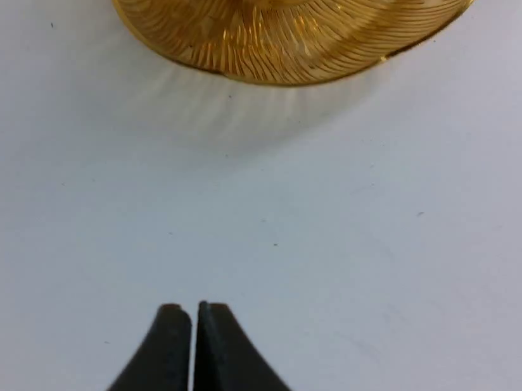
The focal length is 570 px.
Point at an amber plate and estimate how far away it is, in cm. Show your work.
Position in the image: (297, 58)
Edge pixels: (126, 27), (444, 27)
Apparent size = 444 − 126 = 318 px
Physical size ≈ 18.6 cm
Depth = focal length × physical size ÷ apparent size = 570 × 18.6 ÷ 318 = 33.3 cm
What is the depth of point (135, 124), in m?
0.373
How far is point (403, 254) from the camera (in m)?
0.345
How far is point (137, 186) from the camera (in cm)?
36.6
